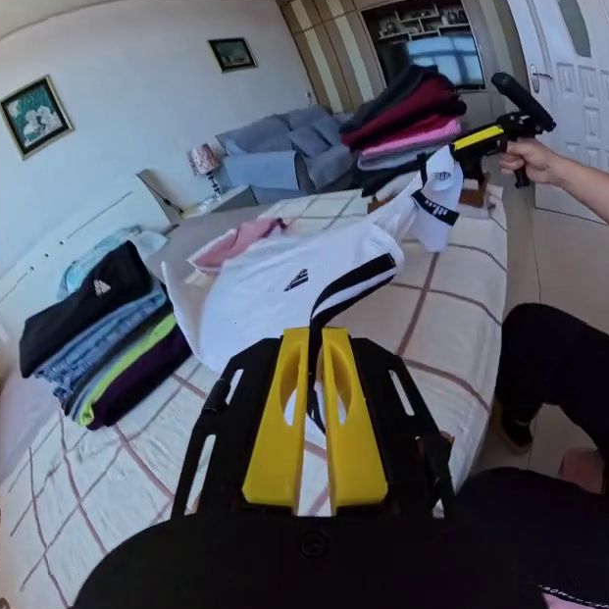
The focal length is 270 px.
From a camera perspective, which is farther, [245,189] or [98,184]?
[245,189]

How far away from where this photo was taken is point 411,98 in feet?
1.936

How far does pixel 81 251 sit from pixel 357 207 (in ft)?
7.036

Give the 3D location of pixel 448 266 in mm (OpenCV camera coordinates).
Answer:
(345, -98, 609)

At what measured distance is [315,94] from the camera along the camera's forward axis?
12.072ft

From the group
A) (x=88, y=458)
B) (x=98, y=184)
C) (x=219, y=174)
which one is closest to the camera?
(x=88, y=458)

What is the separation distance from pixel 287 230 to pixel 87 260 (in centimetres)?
164.4

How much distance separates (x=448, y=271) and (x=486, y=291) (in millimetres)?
103

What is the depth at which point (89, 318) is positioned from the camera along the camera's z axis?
0.500 meters

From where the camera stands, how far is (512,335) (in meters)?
0.488

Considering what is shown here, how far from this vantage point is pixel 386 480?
6.0cm

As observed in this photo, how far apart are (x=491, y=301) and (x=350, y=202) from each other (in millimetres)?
767

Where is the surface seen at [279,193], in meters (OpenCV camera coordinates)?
(-0.233, -1.030, 2.448)

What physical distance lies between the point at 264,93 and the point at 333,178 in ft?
5.731

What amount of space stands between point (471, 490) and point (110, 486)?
684 mm

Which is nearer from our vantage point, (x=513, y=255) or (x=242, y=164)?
(x=513, y=255)

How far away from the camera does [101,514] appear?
0.363 metres

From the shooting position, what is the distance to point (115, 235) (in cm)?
188.1

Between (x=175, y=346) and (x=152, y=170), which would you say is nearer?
(x=175, y=346)

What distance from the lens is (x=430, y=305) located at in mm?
535

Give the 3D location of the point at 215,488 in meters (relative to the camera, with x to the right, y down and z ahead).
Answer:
(-0.023, 0.046, 0.057)

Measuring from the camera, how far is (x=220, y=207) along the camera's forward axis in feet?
7.693

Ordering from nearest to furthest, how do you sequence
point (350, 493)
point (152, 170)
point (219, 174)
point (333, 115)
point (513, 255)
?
point (350, 493) → point (513, 255) → point (152, 170) → point (219, 174) → point (333, 115)
